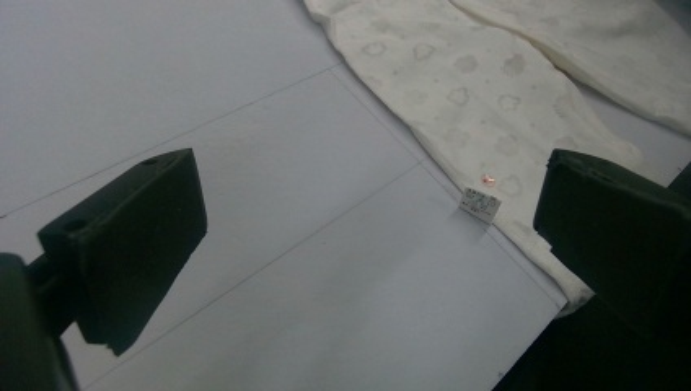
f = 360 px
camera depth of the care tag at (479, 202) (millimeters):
188
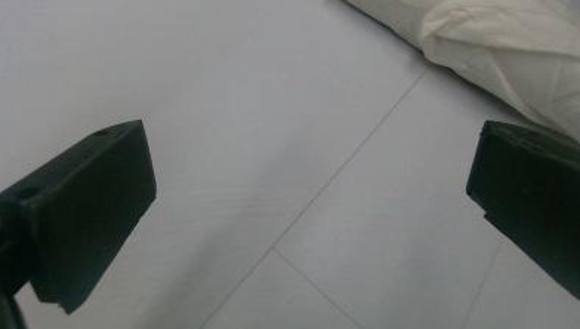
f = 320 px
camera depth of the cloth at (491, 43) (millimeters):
191
